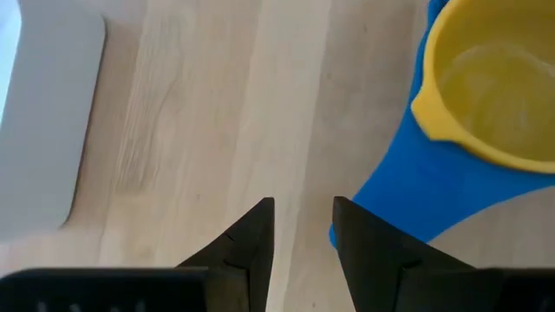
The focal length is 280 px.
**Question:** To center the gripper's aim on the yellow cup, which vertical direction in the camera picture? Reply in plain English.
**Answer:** Shift up.

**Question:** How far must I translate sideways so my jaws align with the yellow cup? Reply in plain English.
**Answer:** Probably 7.7 centimetres to the right.

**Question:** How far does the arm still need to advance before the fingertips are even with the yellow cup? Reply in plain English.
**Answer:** 2.4 centimetres from the fingertips.

